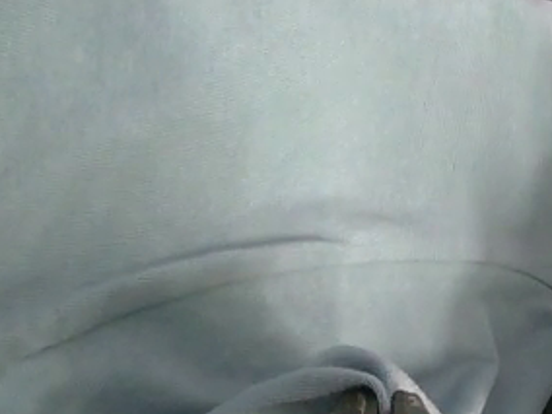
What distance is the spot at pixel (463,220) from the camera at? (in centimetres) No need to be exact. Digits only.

25

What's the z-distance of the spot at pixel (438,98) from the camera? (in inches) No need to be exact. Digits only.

9

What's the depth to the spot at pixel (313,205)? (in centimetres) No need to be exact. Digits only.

21

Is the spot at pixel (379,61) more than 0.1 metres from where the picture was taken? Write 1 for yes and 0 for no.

1

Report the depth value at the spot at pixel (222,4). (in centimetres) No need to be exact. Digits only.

18

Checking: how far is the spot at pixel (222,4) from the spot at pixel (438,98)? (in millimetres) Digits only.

80

